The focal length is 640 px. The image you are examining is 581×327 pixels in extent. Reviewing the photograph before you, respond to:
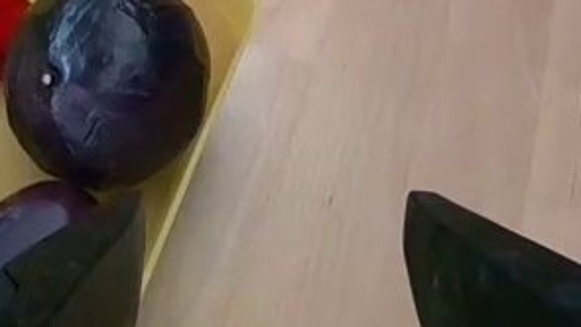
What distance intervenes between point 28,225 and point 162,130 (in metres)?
0.045

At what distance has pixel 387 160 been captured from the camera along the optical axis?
250 mm

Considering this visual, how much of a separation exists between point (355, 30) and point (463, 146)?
64mm

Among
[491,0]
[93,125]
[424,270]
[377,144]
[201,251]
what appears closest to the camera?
[424,270]

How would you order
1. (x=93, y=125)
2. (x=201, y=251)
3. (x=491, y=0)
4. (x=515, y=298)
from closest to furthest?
(x=515, y=298) < (x=93, y=125) < (x=201, y=251) < (x=491, y=0)

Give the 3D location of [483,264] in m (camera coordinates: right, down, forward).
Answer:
(0.024, 0.012, 0.084)

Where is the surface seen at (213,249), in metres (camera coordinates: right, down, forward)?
(-0.027, 0.029, 0.219)

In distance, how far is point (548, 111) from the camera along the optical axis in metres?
0.278

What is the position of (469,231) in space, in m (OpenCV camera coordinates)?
(0.024, 0.009, 0.092)

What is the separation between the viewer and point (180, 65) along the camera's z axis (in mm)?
179

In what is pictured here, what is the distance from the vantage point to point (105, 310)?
0.280 ft

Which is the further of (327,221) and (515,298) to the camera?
(327,221)

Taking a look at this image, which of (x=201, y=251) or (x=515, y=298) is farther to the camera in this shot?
(x=201, y=251)

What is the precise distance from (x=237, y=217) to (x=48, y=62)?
3.43 inches

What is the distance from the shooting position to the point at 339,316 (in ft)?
0.730

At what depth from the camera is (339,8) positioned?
0.272 metres

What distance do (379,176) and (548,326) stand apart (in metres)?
0.175

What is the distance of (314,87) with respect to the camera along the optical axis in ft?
0.832

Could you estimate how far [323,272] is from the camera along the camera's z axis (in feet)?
0.743

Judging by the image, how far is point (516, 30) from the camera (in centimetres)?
29.1

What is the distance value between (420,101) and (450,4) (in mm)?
54

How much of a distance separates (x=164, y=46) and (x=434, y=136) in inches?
4.94
